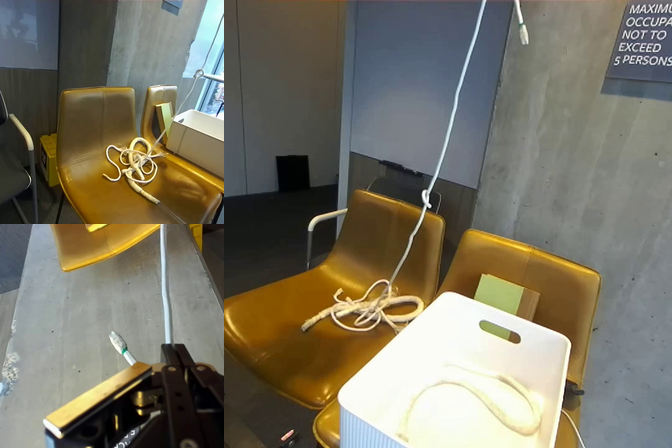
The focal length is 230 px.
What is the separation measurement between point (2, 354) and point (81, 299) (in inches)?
44.08

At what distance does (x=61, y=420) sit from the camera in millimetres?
90

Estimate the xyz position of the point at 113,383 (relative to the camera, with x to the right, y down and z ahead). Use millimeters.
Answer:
(1, 23, 114)

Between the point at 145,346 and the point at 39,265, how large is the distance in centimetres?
65.3

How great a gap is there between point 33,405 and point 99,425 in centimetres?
64.0

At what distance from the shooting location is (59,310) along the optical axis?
84.2 centimetres

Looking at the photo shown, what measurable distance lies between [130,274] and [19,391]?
522mm

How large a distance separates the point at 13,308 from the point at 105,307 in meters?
1.363

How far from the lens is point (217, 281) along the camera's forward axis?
1.397 meters

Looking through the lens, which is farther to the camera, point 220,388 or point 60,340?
point 60,340

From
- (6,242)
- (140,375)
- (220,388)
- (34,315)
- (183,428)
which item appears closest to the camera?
(183,428)

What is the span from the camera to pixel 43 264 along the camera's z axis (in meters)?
1.019

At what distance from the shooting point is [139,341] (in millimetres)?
655

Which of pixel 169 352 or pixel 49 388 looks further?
pixel 49 388

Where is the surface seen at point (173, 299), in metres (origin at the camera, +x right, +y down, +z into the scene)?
(0.189, -0.113, 0.687)

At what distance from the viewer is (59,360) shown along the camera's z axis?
0.727 metres

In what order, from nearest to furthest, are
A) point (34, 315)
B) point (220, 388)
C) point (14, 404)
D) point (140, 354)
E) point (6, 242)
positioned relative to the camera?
point (220, 388), point (140, 354), point (14, 404), point (34, 315), point (6, 242)

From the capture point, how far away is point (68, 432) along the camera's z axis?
0.087 metres

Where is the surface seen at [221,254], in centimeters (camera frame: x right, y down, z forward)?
(74.1, -55.9, 148.7)

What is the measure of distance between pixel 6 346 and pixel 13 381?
1.076 metres

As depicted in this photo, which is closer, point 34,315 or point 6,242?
point 34,315

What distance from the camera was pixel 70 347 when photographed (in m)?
0.738

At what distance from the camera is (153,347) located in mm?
626
